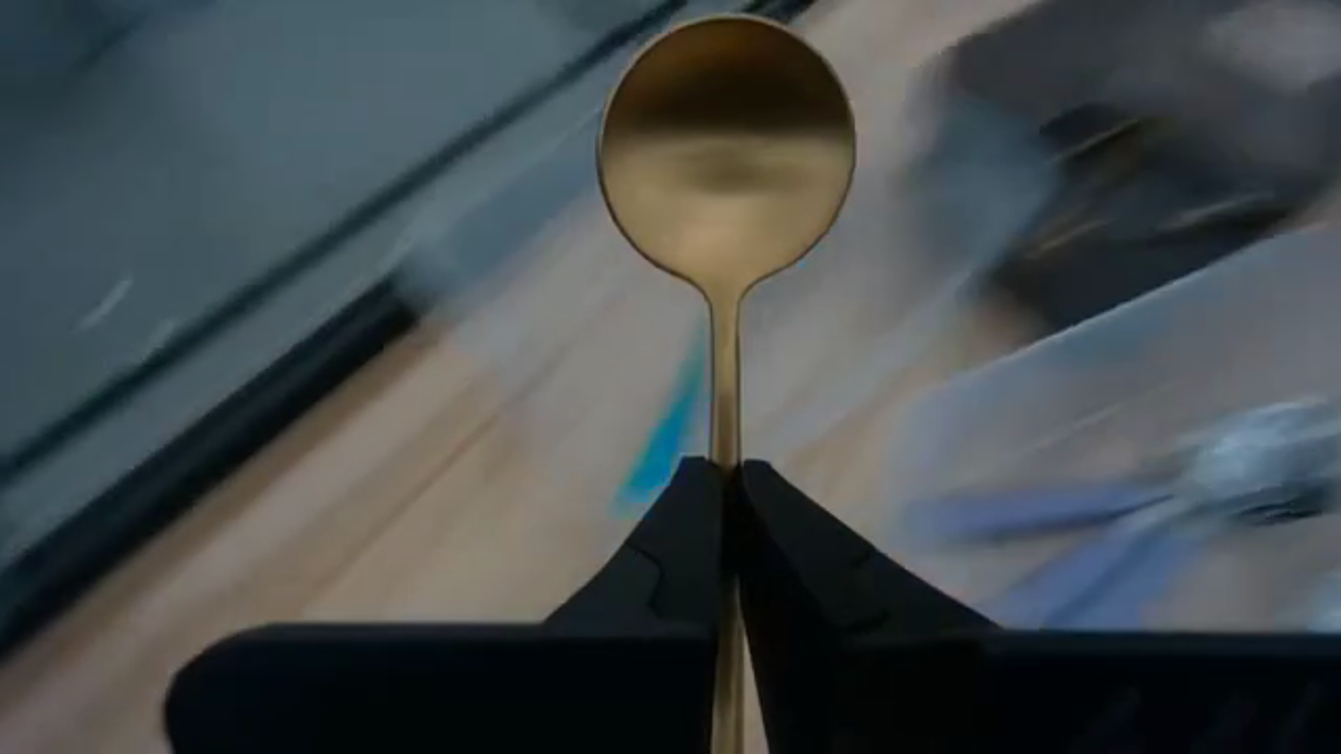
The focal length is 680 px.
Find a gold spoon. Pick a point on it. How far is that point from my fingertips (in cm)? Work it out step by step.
Where the fingertips would meet: pixel (738, 502), depth ≈ 11.0 cm
Gold spoon: pixel (728, 132), depth ≈ 11.3 cm
Ahead = object depth - fingertip depth = 11.3 - 11.0 = 0.3 cm
Right of the fingertips ≈ -0.1 cm
Down from the fingertips ≈ -6.1 cm
Straight-line distance = √(ahead² + right² + down²) = √(0.3² + (-0.1)² + (-6.1)²) = 6.1 cm
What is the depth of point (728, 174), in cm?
11.2
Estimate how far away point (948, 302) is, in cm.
30.3
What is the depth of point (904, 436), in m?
0.269
